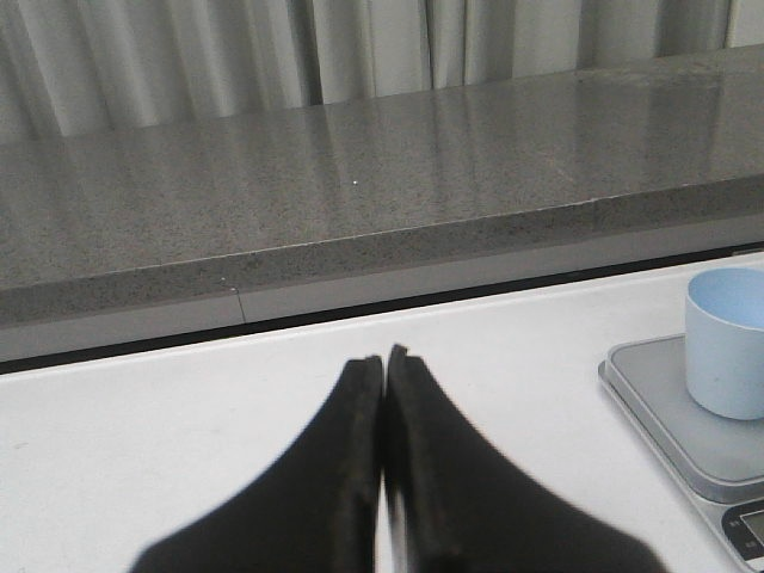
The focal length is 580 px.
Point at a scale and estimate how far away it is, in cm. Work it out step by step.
Location: (712, 453)
Opposite edges: (669, 473), (740, 420)
Span in pixels = √((740 - 669)² + (473 - 420)²) = 89 px
Physical span ≈ 6.0 cm
Distance = focal length · physical span / span in pixels = 580 · 6.0 / 89 = 39.1 cm
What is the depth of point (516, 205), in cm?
60.0
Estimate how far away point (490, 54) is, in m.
1.167
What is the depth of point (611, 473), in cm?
41.5
